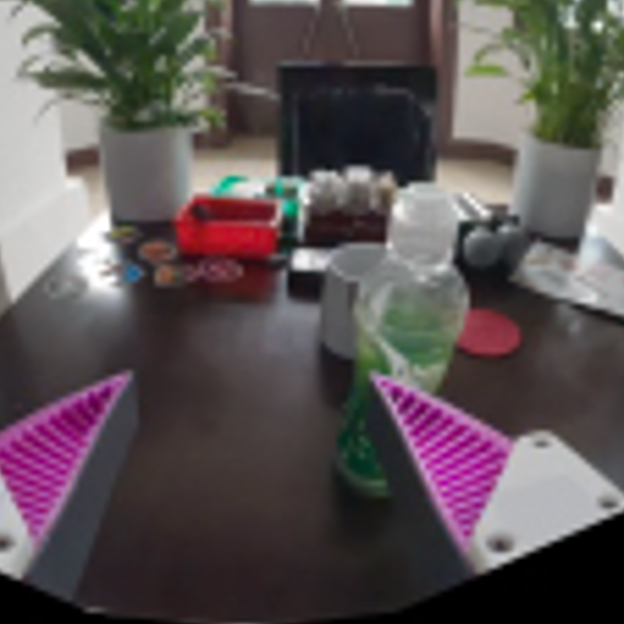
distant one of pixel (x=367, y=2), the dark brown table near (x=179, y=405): pixel (x=367, y=2)
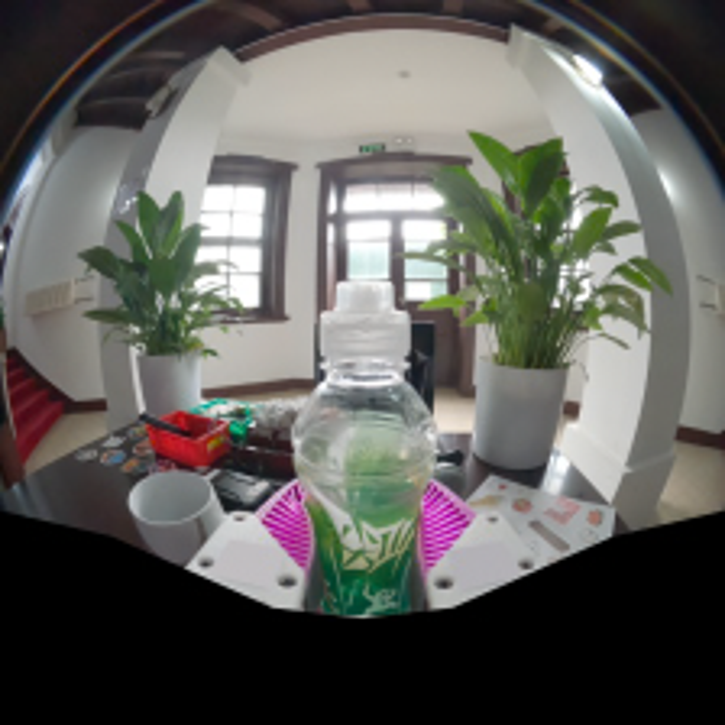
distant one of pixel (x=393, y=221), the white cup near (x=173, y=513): pixel (x=393, y=221)
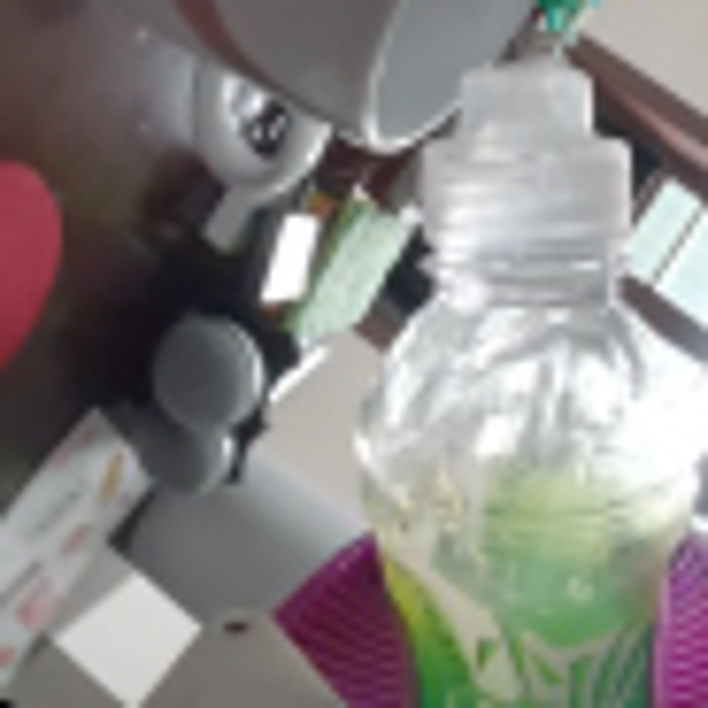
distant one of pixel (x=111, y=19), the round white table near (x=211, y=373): the round white table near (x=211, y=373)
